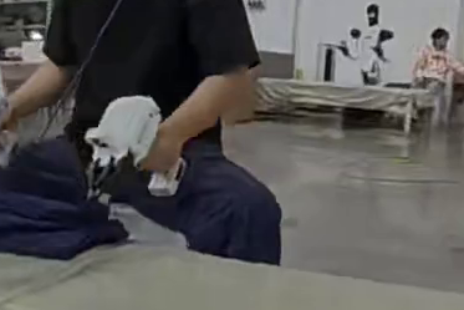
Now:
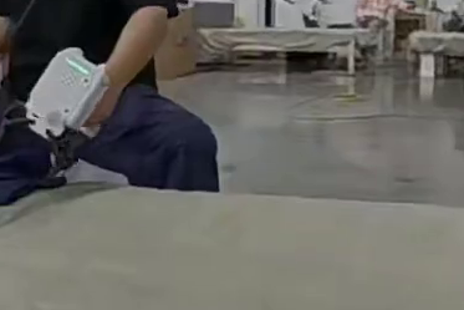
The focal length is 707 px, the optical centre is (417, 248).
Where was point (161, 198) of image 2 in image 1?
[224, 268]
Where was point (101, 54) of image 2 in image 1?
[167, 106]
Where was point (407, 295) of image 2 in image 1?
out of view
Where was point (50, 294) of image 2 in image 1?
out of view
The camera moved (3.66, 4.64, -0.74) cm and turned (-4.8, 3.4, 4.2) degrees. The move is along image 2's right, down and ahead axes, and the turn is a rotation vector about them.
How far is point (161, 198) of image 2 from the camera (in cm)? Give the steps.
Match in image 1: (224, 268)
Lens distortion: too large to triangulate
Depth by eye ≈ 109.0 cm
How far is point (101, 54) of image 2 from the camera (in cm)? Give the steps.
Match in image 1: (167, 106)
Lens distortion: too large to triangulate
Depth by eye ≈ 141.8 cm
